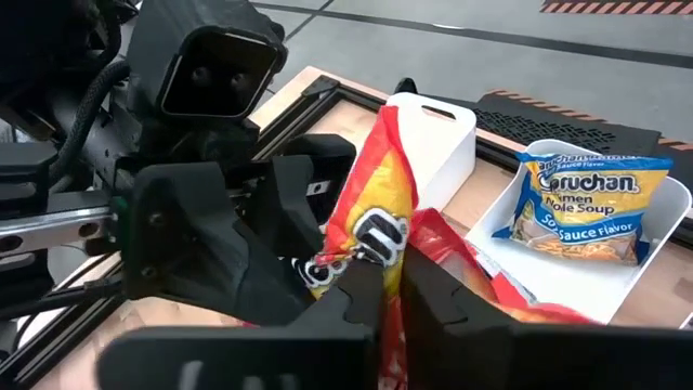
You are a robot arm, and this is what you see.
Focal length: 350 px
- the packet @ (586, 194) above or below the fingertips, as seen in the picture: above
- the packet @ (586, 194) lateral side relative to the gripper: right
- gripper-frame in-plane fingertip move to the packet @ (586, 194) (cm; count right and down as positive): 20, 5
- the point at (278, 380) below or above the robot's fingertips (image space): below
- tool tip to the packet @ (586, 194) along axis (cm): 20
